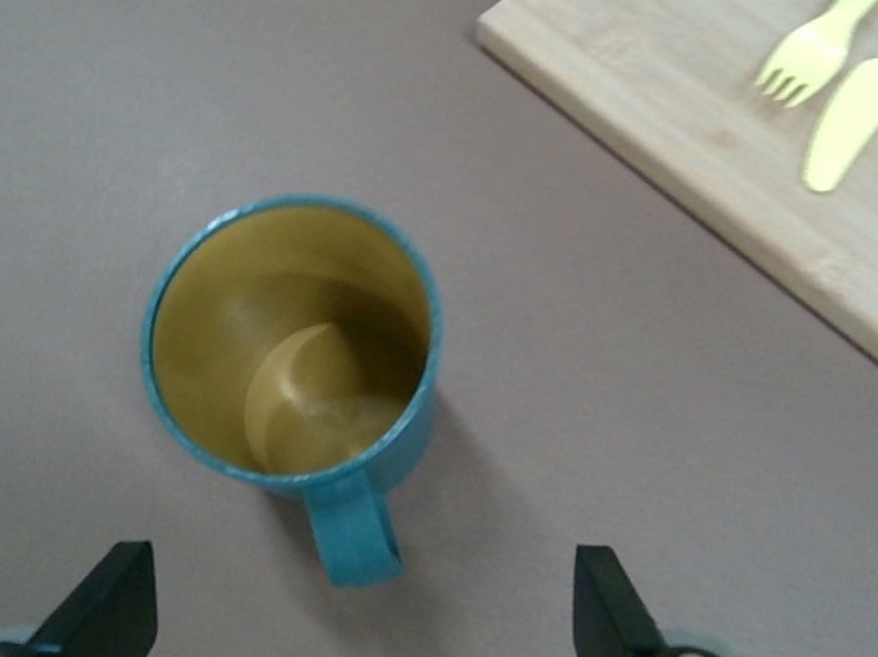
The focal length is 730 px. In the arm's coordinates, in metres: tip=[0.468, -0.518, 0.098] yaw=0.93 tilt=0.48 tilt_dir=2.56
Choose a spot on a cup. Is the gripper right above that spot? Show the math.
Cup: at (293, 323)
Where the gripper would land: (393, 598)
Error right in the image ≈ -0.037 m
Error up in the image ≈ 0.102 m
Image right, in the arm's axes = (cos(yaw), sin(yaw)) = (cos(0.93), sin(0.93)) = (0.598, 0.802)
Image up, in the arm's axes = (-sin(yaw), cos(yaw)) = (-0.802, 0.598)
Move = error right * image right + error up * image up = -0.037 * (0.598, 0.802) + 0.102 * (-0.802, 0.598) = (-0.104, 0.031) m
New position = tip + move = (0.468, -0.518) + (-0.104, 0.031) = (0.364, -0.487) m
Distance to move = sqrt((-0.104)^2 + 0.031^2) = 0.109 m
Lined up (within 0.02 m)? 0.109 >= 0.02, so no
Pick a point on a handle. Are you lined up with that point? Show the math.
Handle: at (348, 510)
Where the gripper would land: (393, 598)
Error right in the image ≈ -0.006 m
Error up in the image ≈ 0.020 m
Image right, in the arm's axes = (cos(yaw), sin(yaw)) = (cos(0.93), sin(0.93)) = (0.598, 0.802)
Image up, in the arm's axes = (-sin(yaw), cos(yaw)) = (-0.802, 0.598)
Move = error right * image right + error up * image up = -0.006 * (0.598, 0.802) + 0.020 * (-0.802, 0.598) = (-0.020, 0.007) m
New position = tip + move = (0.468, -0.518) + (-0.020, 0.007) = (0.448, -0.511) m
Distance to move = sqrt((-0.020)^2 + 0.007^2) = 0.021 m
Lined up (within 0.02 m)? 0.021 >= 0.02, so no
